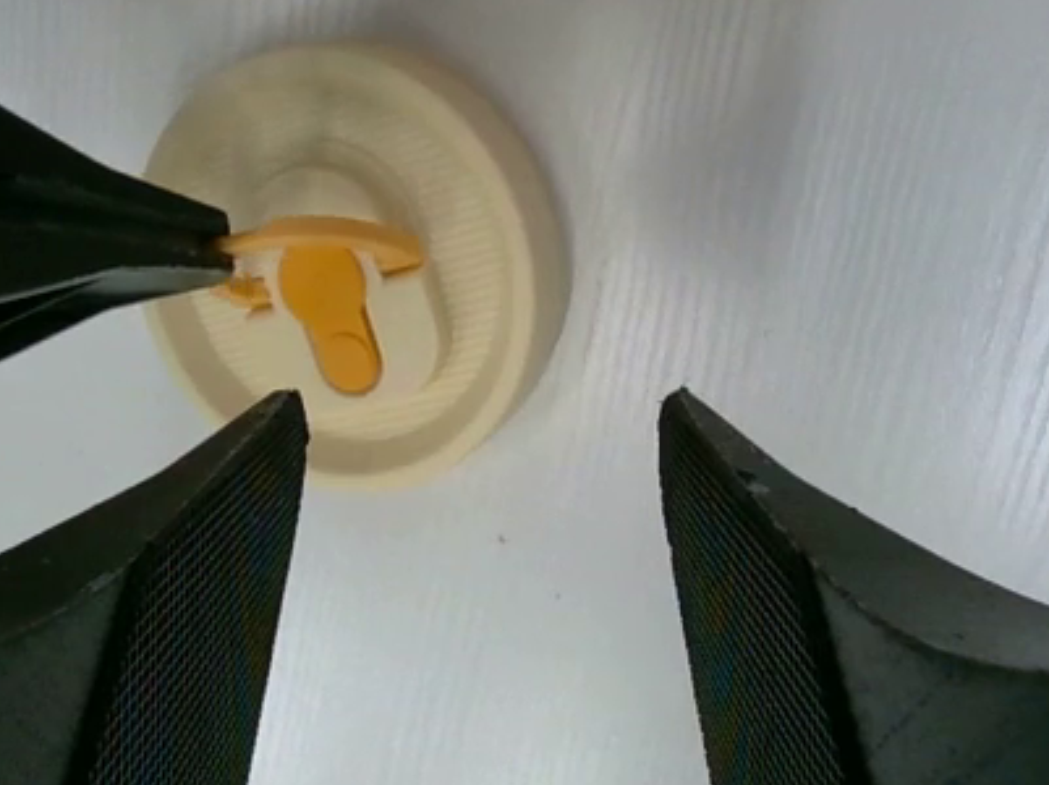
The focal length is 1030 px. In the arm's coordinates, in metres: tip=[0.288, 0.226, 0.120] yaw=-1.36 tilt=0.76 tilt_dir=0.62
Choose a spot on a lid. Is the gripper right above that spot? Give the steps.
Lid: at (372, 139)
Spot straight below the gripper: (638, 272)
Error right in the picture ~ -0.062 m
Error up in the picture ~ 0.031 m
Picture right, in the arm's axes = (cos(yaw), sin(yaw)) = (cos(-1.36), sin(-1.36)) = (0.209, -0.978)
Picture up, in the arm's axes = (-sin(yaw), cos(yaw)) = (0.978, 0.209)
Move = error right * picture right + error up * picture up = -0.062 * (0.209, -0.978) + 0.031 * (0.978, 0.209) = (0.017, 0.067) m
New position = tip + move = (0.288, 0.226) + (0.017, 0.067) = (0.305, 0.293) m
Distance to move = sqrt(0.017**2 + 0.067**2) = 0.069 m
Lined up (within 0.02 m)? 0.069 >= 0.02, so no
